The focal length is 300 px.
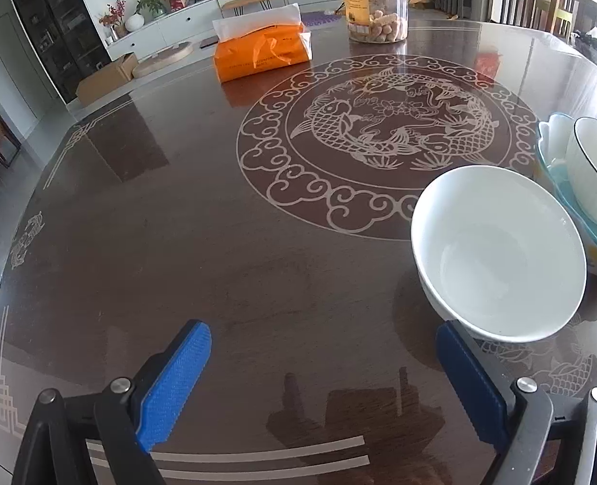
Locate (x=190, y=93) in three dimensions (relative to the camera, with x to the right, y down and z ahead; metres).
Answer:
(-0.180, -0.240, 0.413)

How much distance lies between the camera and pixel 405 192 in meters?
0.228

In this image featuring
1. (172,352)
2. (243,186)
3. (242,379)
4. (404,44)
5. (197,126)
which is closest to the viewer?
(172,352)

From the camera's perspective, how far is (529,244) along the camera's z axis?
0.153 metres

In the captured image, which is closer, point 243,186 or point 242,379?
point 242,379

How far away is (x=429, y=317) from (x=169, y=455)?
0.665ft

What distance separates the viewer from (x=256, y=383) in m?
0.172

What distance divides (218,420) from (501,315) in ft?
0.621

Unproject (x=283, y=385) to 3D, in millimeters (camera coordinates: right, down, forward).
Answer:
(-10, 88, 169)

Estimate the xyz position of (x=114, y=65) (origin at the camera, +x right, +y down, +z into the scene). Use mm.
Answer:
(-1662, -1536, 1884)

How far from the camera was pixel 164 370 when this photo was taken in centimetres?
7.9

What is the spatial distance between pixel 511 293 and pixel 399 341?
0.079 meters

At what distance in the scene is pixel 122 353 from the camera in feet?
0.655

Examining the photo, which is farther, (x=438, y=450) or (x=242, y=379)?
(x=242, y=379)

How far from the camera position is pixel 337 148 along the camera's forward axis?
27.0 cm

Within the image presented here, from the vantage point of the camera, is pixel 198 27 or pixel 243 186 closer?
pixel 243 186

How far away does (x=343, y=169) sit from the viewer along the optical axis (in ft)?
0.832

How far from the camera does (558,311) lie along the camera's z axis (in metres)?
0.108

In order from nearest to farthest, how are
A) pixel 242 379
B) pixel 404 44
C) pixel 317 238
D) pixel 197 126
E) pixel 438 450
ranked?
pixel 438 450, pixel 242 379, pixel 317 238, pixel 197 126, pixel 404 44

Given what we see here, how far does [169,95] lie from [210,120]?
0.168 m

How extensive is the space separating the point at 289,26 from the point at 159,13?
2.657m

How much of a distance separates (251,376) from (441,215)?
0.156 metres

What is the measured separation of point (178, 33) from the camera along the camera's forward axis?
79.78 inches
